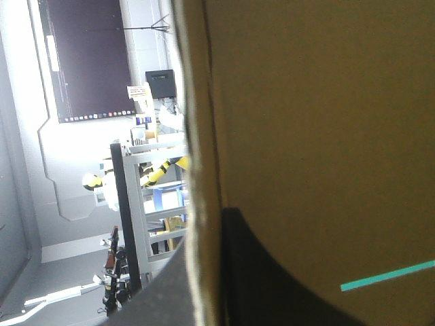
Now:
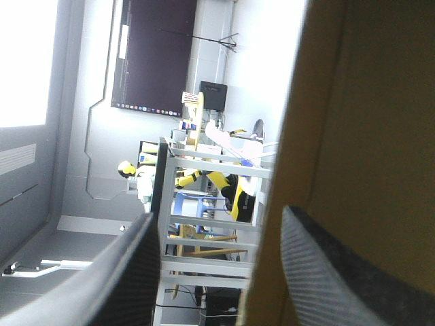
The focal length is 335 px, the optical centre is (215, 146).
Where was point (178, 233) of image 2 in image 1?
[165, 228]
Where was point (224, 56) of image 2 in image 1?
[162, 41]
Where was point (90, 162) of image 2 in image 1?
[55, 186]
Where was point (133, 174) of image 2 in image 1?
[100, 184]
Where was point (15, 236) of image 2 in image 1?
out of view
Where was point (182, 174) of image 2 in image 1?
[151, 170]
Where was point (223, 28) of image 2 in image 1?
[152, 12]
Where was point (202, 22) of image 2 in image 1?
[128, 11]
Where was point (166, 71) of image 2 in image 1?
[107, 71]
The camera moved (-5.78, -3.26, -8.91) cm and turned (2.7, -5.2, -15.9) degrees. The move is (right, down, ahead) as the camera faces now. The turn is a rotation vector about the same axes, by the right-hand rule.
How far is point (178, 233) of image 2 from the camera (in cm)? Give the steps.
Match in image 1: (165, 228)
Lens distortion: small
With the camera's turn undone = (165, 228) rotated by (-2.7, 5.2, 15.9) degrees = (172, 231)
Disparity in x = 172 - 178 = -6 px, too small to triangulate
Estimated depth: about 368.1 cm
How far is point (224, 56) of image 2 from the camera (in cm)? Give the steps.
Match in image 1: (162, 41)
Lens distortion: small
With the camera's turn undone = (162, 41) rotated by (-2.7, 5.2, 15.9) degrees = (221, 52)
Disparity in y = 52 - 56 = -4 px, too small to triangulate
Estimated depth: about 549.4 cm
